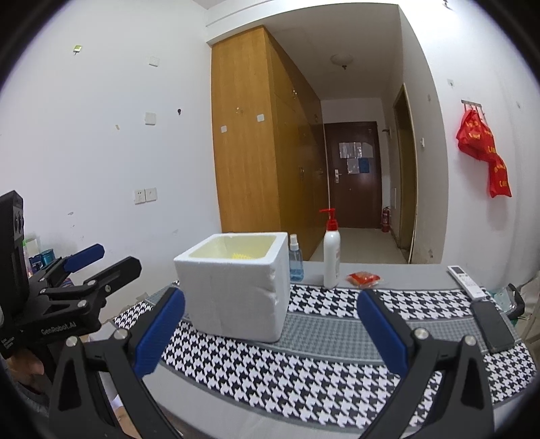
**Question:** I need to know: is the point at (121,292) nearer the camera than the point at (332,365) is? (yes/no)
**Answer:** No.

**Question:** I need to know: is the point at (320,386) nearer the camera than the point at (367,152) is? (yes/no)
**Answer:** Yes.

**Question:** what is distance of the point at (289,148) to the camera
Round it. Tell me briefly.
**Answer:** 1.8 m from the camera.

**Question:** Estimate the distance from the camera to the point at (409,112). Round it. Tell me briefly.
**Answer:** I'd say 1.5 m.

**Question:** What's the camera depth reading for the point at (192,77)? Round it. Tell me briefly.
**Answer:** Approximately 1.3 m.

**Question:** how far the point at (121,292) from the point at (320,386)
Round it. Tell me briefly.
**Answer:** It's about 1.2 m.

